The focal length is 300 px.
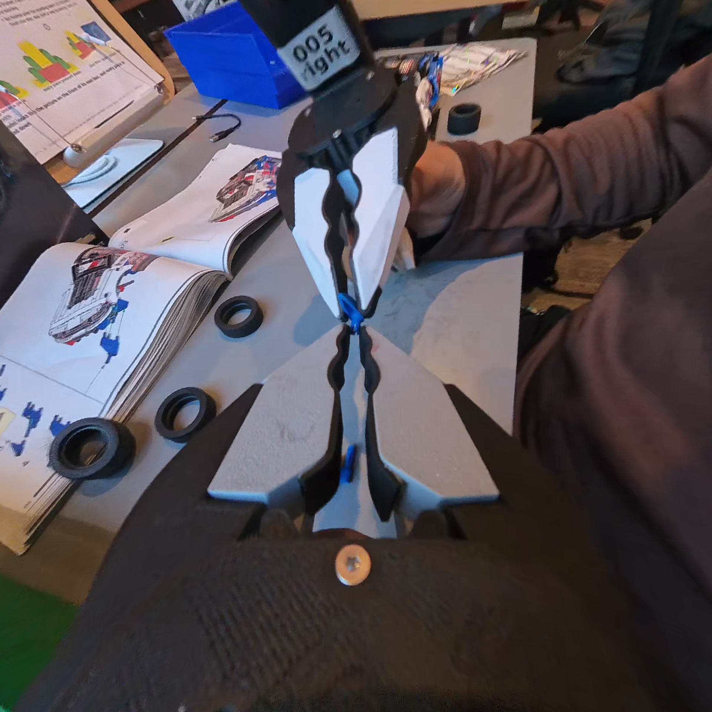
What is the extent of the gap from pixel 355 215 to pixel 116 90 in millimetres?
559

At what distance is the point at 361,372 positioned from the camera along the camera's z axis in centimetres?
24.3

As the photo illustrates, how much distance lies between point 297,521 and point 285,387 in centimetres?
3.8

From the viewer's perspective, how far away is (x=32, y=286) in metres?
0.305

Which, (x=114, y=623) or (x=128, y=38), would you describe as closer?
(x=114, y=623)

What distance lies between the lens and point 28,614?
151mm

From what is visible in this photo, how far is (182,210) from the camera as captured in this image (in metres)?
0.400

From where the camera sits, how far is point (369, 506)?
0.191 metres

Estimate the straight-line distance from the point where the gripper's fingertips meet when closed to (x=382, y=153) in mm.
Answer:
90

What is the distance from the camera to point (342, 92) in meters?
0.183

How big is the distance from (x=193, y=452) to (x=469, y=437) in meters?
0.070

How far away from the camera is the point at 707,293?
0.153 m

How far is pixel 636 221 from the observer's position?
27.2 cm

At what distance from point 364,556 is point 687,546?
16.2 cm

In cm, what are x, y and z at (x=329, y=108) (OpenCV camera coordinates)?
(-1.7, -15.3, 18.4)

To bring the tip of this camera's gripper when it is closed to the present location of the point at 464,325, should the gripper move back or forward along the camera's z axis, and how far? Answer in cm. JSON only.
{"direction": "forward", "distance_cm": 10.1}

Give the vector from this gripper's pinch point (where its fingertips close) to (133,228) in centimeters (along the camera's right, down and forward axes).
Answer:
(-28.2, -14.7, 22.7)

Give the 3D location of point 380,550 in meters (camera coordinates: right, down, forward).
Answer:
(0.004, 0.034, 0.052)

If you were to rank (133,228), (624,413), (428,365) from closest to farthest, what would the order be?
(624,413)
(428,365)
(133,228)

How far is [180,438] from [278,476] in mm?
195

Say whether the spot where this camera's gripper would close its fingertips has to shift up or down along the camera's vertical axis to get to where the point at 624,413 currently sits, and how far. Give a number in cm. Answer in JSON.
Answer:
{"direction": "down", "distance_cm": 4.6}

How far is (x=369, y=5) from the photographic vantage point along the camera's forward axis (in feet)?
1.961

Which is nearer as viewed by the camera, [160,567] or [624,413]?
[160,567]

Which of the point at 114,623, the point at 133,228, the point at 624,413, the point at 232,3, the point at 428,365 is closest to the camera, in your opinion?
the point at 114,623

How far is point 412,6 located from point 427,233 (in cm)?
66.7

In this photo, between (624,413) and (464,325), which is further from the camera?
(464,325)

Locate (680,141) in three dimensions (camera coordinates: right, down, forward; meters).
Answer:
(0.247, -0.163, 0.227)
